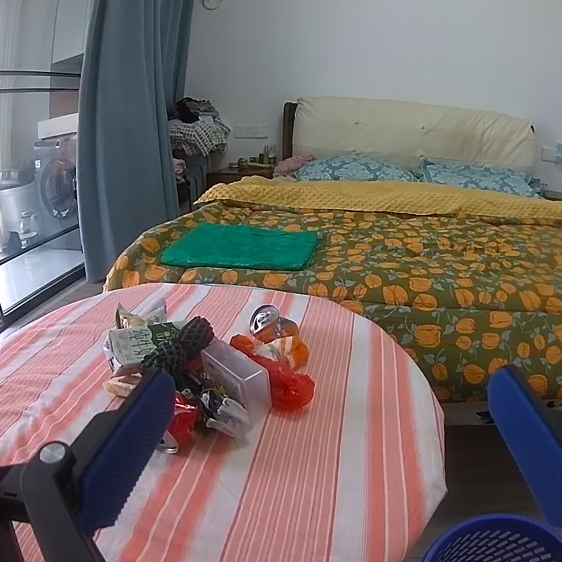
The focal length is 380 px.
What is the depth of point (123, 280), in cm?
75.4
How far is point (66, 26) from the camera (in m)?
1.983
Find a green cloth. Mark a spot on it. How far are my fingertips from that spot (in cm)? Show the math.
Where the fingertips would meet: pixel (333, 373), depth ≈ 12.9 cm
Green cloth: pixel (208, 244), depth ≈ 89.7 cm
Forward = object depth - fingertip depth = 89.7 - 12.9 = 76.8 cm
Right of the fingertips ≈ -30.0 cm
Down from the fingertips ≈ -9.7 cm
Distance = √(forward² + right² + down²) = √(76.8² + (-30.0)² + (-9.7)²) = 83.0 cm
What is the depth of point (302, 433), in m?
0.379
